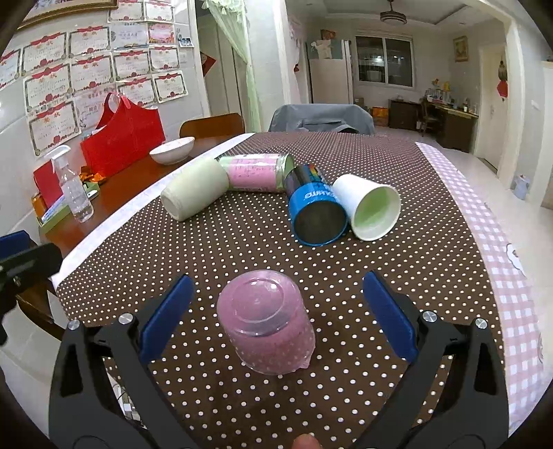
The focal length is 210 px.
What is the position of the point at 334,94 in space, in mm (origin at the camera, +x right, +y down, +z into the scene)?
(988, -2078, 3223)

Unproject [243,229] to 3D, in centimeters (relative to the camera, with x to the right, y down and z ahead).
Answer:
(-4.8, 2.1, 29.7)

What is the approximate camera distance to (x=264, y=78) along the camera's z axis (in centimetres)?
204.8

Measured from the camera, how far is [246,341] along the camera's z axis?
0.362ft

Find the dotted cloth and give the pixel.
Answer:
(311,397)

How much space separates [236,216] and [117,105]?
3.497 ft

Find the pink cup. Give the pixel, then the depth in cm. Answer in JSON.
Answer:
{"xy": [266, 323], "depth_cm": 11.2}

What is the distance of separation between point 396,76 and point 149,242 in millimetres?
5204

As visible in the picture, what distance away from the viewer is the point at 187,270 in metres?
0.237

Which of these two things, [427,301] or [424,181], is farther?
[424,181]

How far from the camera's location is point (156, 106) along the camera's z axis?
1.040 m

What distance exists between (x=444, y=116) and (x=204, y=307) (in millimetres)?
4110

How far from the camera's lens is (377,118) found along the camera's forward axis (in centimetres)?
392.7

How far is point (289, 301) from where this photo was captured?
0.402ft

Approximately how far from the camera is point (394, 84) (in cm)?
354.3

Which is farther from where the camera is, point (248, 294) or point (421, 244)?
point (421, 244)

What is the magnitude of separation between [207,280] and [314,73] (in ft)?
12.866

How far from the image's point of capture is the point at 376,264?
0.217m

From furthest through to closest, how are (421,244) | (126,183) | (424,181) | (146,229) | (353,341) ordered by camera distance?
1. (126,183)
2. (424,181)
3. (146,229)
4. (421,244)
5. (353,341)

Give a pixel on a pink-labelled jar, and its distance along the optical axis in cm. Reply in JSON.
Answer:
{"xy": [256, 173], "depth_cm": 34.3}
